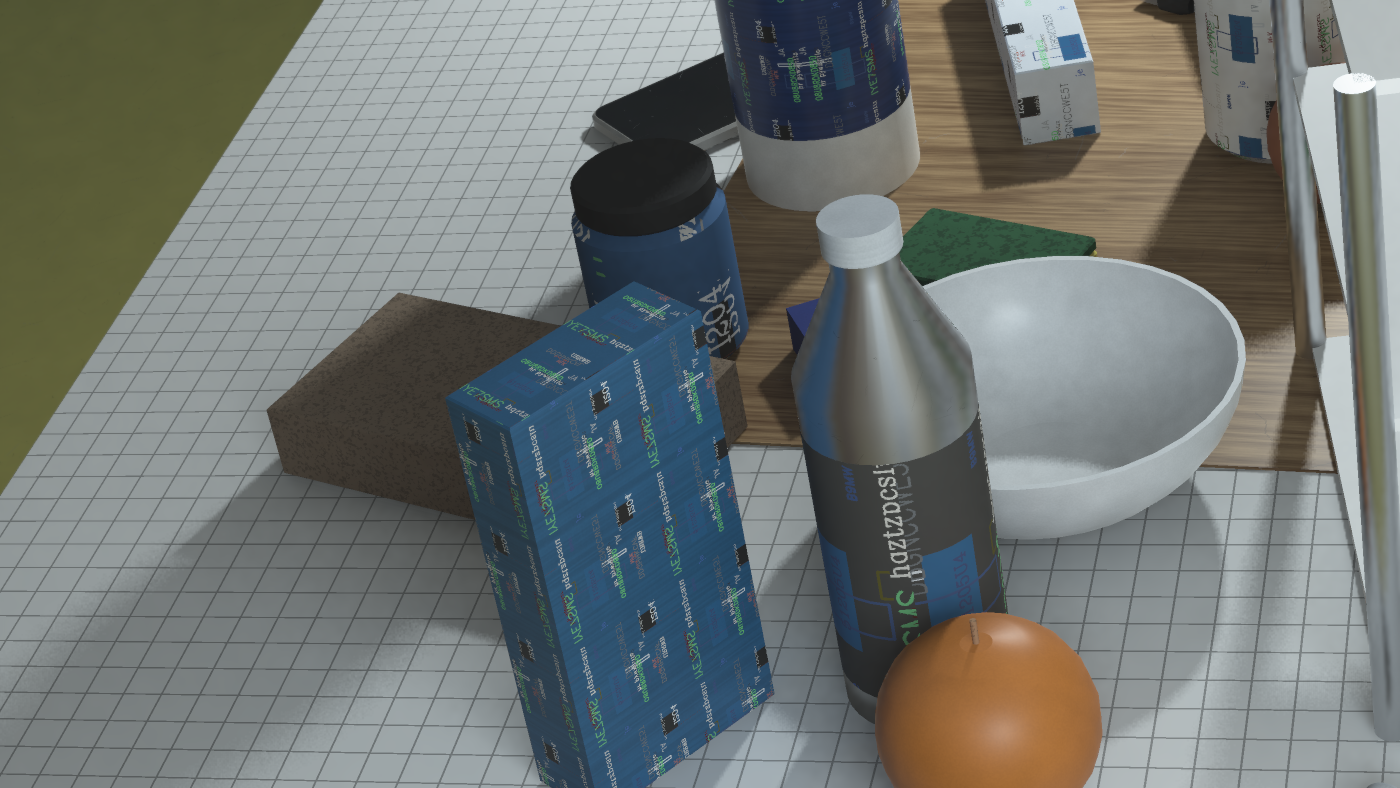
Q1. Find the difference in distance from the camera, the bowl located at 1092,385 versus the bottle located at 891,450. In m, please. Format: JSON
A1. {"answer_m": 0.23}

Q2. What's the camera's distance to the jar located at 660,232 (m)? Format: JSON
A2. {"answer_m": 1.44}

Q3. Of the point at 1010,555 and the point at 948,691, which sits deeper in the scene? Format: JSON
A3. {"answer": "point at 1010,555"}

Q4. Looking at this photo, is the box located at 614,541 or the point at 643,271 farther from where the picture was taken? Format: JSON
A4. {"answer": "point at 643,271"}

